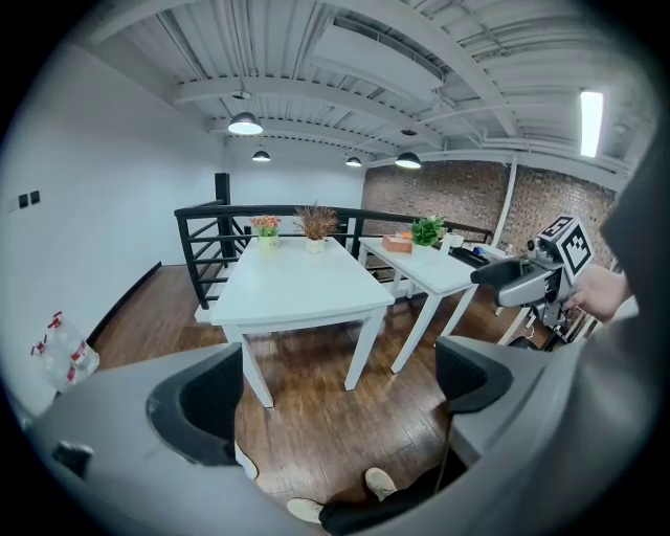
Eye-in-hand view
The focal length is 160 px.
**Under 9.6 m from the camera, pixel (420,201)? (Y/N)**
Y

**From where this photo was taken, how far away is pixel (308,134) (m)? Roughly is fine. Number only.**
3.9

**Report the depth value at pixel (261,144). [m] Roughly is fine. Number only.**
4.7

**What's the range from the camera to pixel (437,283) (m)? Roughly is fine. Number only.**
0.8

